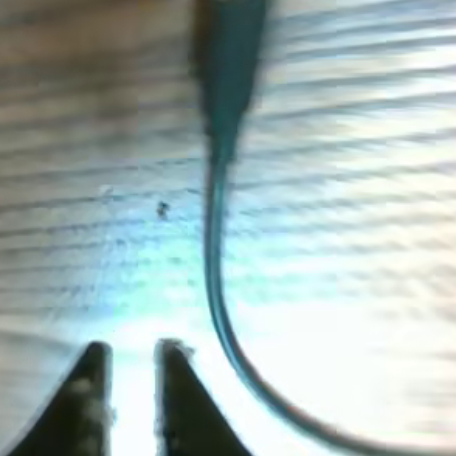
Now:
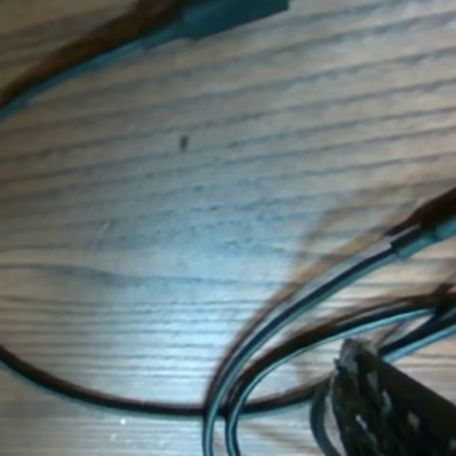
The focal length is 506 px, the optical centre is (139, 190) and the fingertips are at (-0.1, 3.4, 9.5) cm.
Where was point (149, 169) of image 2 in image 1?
[121, 235]
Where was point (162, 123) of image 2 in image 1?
[139, 185]
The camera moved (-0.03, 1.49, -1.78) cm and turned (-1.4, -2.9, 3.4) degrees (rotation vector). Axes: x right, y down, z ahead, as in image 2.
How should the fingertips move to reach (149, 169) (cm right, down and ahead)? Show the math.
In image 1: (121, 235)
Lens distortion: small
Without the rotation = (121, 235) rotated by (1.4, 2.9, -3.4) degrees = (149, 223)
Disparity in y = 223 - 169 = 54 px
Pixels from centre = 223 - 190 = 33 px
Depth = (focal length * move down - pixels from centre * move ahead) / disparity = (506 * 1.49 - 33 * (-1.78)) / 54 = (753.94 - (-58.74)) / 54 = 812.68 / 54 = 15.0 cm
Right of the camera = (x - centre x) * depth / focal length = (149 - 139) * 15.0 / 506 = 0.3 cm
Down from the camera = (y - centre y) * depth / focal length = (169 - 190) * 15.0 / 506 = -0.6 cm
Offset = (right, down, depth) - fingertips = (0.3, -0.6, 15.0) - (-0.1, 3.4, 9.5) = (0.4, -4.0, 5.5) cm
Between the fingers? no
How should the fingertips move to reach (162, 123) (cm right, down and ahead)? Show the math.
In image 1: (139, 185)
Lens distortion: small
Without the rotation = (139, 185) rotated by (1.4, 2.9, -3.4) degrees = (164, 172)
Disparity in y = 172 - 123 = 49 px
Pixels from centre = 172 - 190 = -18 px
Depth = (focal length * move down - pixels from centre * move ahead) / disparity = (506 * 1.49 - (-18) * (-1.78)) / 49 = (753.94 - 32.04) / 49 = 721.9 / 49 = 14.7 cm
Right of the camera = (x - centre x) * depth / focal length = (162 - 139) * 14.7 / 506 = 0.7 cm
Down from the camera = (y - centre y) * depth / focal length = (123 - 190) * 14.7 / 506 = -1.9 cm
Offset = (right, down, depth) - fingertips = (0.7, -1.9, 14.7) - (-0.1, 3.4, 9.5) = (0.8, -5.3, 5.2) cm
Between the fingers? no
